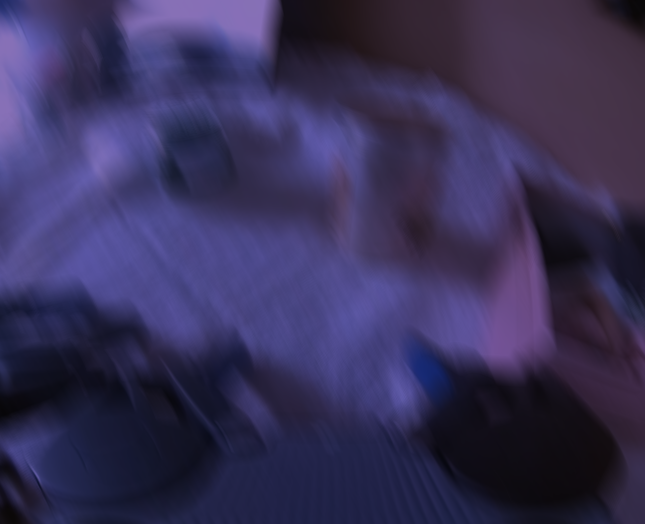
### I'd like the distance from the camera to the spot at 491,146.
~26.7 cm

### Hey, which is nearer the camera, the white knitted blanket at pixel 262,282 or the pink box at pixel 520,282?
The pink box

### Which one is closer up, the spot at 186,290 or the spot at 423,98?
The spot at 186,290

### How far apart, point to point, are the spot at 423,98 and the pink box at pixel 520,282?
~25.5 cm

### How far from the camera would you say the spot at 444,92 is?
~27.6 cm

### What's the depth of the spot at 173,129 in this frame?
~21.7 cm

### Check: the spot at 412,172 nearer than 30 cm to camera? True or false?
True

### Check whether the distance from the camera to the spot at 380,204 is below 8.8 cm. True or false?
False

